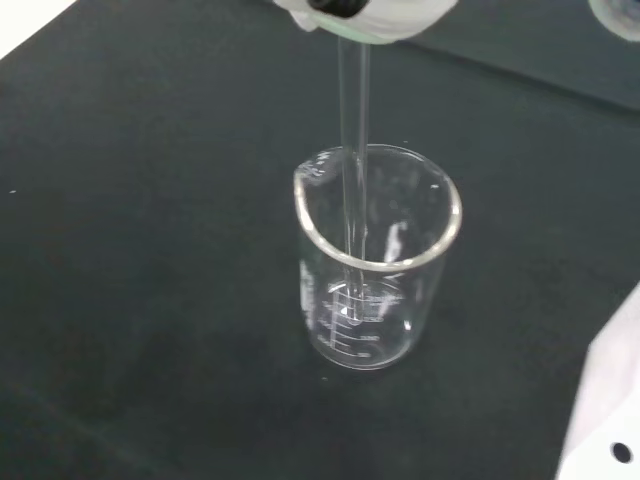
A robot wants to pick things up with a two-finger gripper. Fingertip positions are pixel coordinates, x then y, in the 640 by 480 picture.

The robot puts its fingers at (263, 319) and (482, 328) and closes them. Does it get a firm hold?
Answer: No

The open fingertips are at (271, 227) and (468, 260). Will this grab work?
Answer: Yes

